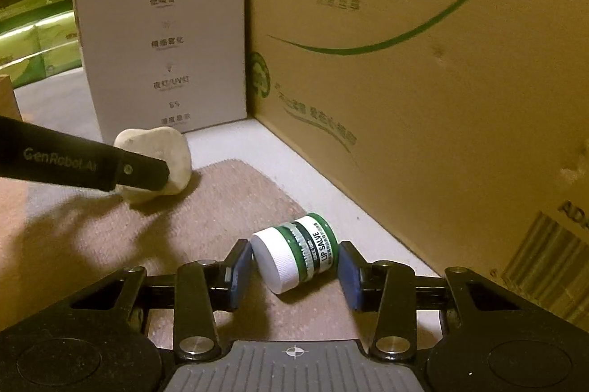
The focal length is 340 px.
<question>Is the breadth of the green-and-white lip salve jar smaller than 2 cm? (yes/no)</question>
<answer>no</answer>
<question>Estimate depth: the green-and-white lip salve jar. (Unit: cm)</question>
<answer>It's roughly 12.4 cm from the lens.</answer>
